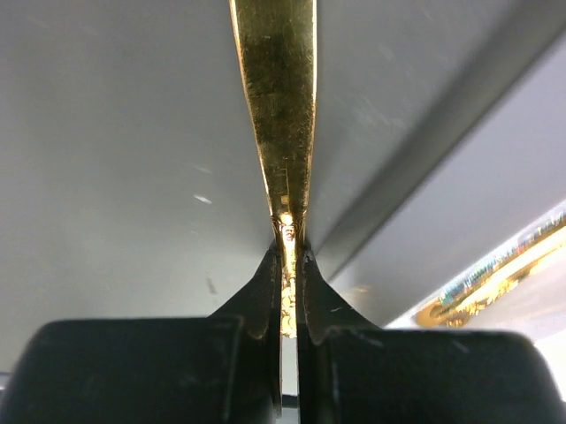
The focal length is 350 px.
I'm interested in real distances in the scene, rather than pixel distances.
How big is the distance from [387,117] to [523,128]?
40 mm

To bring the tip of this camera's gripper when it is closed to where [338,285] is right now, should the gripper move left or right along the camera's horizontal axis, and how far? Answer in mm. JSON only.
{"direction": "right", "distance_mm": 24}

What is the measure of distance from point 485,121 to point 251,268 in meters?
0.11

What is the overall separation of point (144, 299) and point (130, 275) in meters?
0.02

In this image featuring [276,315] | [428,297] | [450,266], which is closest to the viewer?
[276,315]

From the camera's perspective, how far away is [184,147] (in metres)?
0.11

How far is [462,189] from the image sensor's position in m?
0.12

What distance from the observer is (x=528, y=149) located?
0.10 m

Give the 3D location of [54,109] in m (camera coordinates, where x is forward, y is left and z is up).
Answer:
(0.097, 0.066, 0.029)

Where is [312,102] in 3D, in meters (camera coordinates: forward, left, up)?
(0.096, -0.007, 0.031)

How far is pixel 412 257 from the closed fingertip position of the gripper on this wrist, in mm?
54

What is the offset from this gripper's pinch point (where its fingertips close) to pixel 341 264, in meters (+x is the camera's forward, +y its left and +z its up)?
(0.010, -0.024, -0.005)

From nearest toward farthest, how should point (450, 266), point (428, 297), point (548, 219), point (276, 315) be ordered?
point (276, 315), point (548, 219), point (450, 266), point (428, 297)

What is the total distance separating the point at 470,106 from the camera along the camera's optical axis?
0.324 ft

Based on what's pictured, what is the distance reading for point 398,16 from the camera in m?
0.08

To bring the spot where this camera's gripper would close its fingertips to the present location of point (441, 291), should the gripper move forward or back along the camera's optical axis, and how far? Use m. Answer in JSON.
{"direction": "forward", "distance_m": 0.022}

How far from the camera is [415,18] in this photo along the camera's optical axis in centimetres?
8.1

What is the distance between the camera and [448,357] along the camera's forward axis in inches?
1.24

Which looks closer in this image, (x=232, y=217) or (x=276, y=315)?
(x=276, y=315)

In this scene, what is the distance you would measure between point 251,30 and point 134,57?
1.21 inches

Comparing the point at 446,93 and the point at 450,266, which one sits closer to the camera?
the point at 446,93

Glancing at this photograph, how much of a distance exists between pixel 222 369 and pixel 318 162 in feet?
0.29

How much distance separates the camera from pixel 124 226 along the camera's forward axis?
5.32 inches

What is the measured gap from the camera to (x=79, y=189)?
120mm

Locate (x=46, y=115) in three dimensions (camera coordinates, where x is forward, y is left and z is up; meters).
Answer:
(0.098, 0.069, 0.028)

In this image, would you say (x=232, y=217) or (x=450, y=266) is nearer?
(x=232, y=217)

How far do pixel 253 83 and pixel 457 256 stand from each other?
11.3 centimetres
